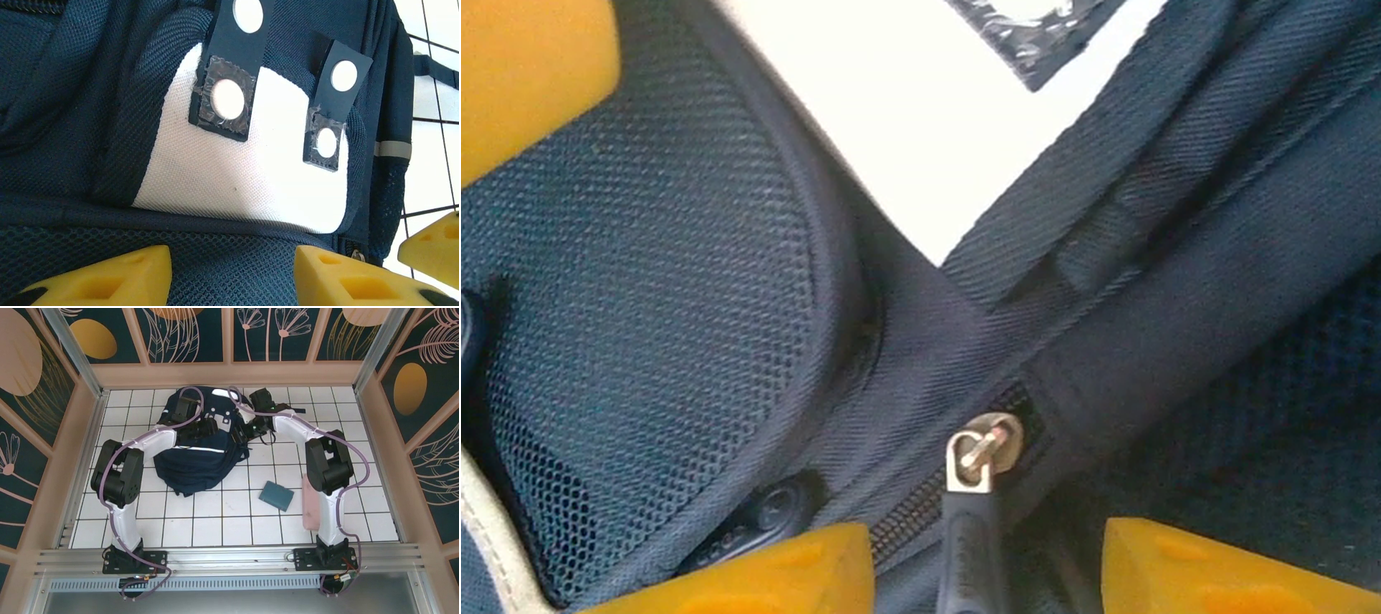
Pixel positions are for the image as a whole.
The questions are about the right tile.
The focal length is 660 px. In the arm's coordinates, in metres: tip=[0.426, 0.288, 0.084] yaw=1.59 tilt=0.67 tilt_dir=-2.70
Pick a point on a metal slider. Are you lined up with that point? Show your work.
Metal slider: pixel (983, 447)
Going straight down, the gripper lands at: (999, 547)
Error right in the picture ≈ -0.003 m
Error up in the picture ≈ 0.015 m
Picture right, in the arm's axes = (cos(yaw), sin(yaw)) = (cos(1.59), sin(1.59)) = (-0.019, 1.000)
Picture up, in the arm's axes = (-sin(yaw), cos(yaw)) = (-1.000, -0.019)
Move = error right · picture right + error up · picture up = -0.003 · (-0.019, 1.000) + 0.015 · (-1.000, -0.019) = (-0.015, -0.003) m
Goal = tip + move = (0.426, 0.288) + (-0.015, -0.003) = (0.411, 0.285) m
Length of the move = √((-0.015)² + (-0.003)²) = 0.015 m
Lined up (within 0.02 m)? 0.015 < 0.02, so yes
